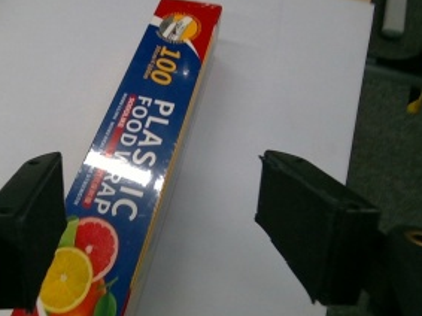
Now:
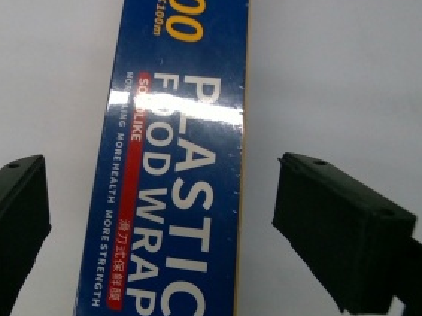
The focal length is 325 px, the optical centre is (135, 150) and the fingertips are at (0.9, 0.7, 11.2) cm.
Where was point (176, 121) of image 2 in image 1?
[144, 121]
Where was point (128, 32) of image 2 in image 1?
[130, 74]
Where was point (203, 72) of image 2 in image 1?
[166, 99]
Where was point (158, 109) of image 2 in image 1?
[136, 114]
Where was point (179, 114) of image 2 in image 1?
[147, 117]
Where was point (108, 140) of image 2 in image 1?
[104, 124]
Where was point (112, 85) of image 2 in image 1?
[114, 98]
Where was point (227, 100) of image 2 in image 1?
[175, 115]
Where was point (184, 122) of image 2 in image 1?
[148, 122]
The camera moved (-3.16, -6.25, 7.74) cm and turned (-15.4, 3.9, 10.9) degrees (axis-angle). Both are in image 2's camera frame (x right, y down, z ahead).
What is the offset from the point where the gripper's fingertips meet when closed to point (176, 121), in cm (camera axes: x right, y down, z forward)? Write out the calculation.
Match in image 1: (144, 121)
Lens distortion: small
Without the rotation = (144, 121) rotated by (15.4, -3.9, -10.9) degrees = (107, 30)
Parallax in y = 30 - 121 = -91 px
Pixels from centre = 30 - 150 = -120 px
Depth = (focal length × move down - pixels from centre × move ahead) / parallax = (325 × (-6.25) - (-120) × 7.74) / (-91) = (-2031.25 - (-928.8)) / (-91) = -1102.45 / (-91) = 12.1 cm
Right of the camera = (x - centre x) × depth / focal length = (176 - 135) × 12.1 / 325 = 1.5 cm
Down from the camera = (y - centre y) × depth / focal length = (121 - 150) × 12.1 / 325 = -1.1 cm
Offset = (right, down, depth) - fingertips = (1.5, -1.1, 12.1) - (0.9, 0.7, 11.2) = (0.6, -1.8, 0.9) cm
Between the fingers? maybe
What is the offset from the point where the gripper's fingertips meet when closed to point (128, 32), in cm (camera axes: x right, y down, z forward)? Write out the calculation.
Match in image 1: (130, 74)
Lens distortion: small
Without the rotation = (130, 74) rotated by (15.4, -3.9, -10.9) degrees = (81, -22)
Parallax in y = -22 - 32 = -54 px
Pixels from centre = -22 - 150 = -172 px
Depth = (focal length × move down - pixels from centre × move ahead) / parallax = (325 × (-6.25) - (-172) × 7.74) / (-54) = (-2031.25 - (-1331.28)) / (-54) = -699.97 / (-54) = 13.0 cm
Right of the camera = (x - centre x) × depth / focal length = (128 - 135) × 13.0 / 325 = -0.3 cm
Down from the camera = (y - centre y) × depth / focal length = (32 - 150) × 13.0 / 325 = -4.7 cm
Offset = (right, down, depth) - fingertips = (-0.3, -4.7, 13.0) - (0.9, 0.7, 11.2) = (-1.2, -5.4, 1.8) cm
Between the fingers? no
